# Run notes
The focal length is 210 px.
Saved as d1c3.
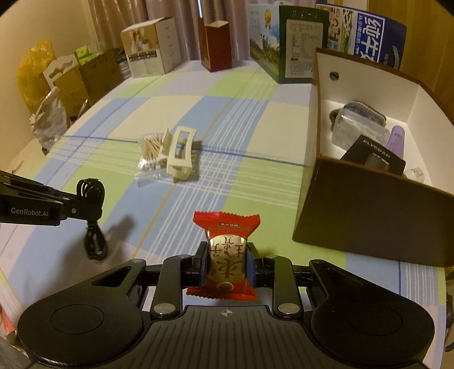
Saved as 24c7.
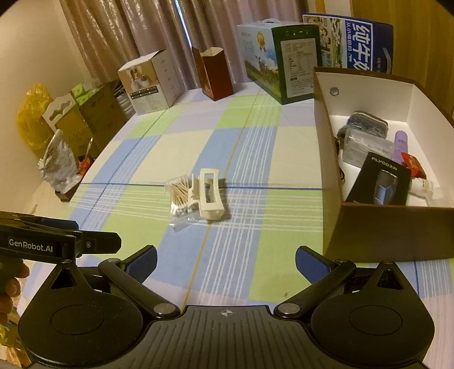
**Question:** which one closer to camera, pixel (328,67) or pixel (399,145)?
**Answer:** Pixel (399,145)

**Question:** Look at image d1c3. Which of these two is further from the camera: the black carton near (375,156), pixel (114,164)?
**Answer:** Pixel (114,164)

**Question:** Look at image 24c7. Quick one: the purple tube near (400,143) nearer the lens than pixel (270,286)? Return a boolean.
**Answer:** False

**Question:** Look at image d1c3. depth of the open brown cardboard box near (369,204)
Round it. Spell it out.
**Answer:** Thirteen centimetres

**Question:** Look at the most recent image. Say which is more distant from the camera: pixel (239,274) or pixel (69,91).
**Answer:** Pixel (69,91)

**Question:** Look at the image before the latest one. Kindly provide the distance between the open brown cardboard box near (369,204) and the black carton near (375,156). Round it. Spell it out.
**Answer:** Thirteen centimetres

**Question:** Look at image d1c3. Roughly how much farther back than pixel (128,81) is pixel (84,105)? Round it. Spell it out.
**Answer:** Thirty-six centimetres

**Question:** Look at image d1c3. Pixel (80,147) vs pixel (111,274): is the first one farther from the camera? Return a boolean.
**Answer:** True

